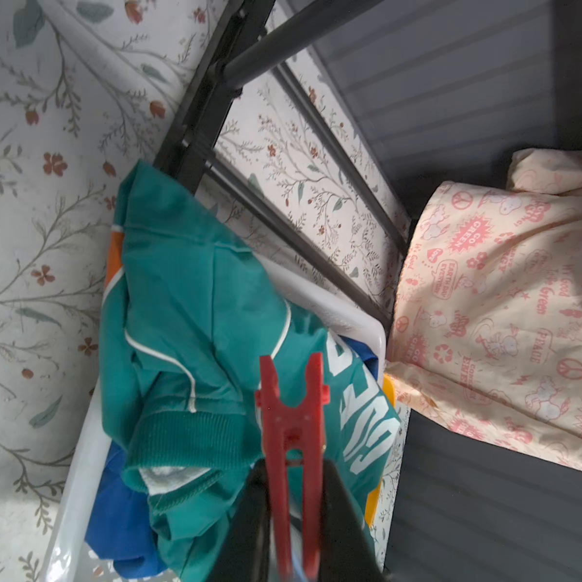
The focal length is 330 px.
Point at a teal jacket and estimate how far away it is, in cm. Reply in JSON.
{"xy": [196, 314], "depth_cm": 18.5}
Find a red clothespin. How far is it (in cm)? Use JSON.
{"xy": [303, 417], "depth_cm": 8.7}
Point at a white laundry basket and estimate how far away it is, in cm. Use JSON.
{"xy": [70, 562], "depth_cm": 17.5}
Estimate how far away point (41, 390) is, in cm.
24.6
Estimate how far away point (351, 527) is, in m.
0.06
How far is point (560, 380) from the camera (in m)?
0.43
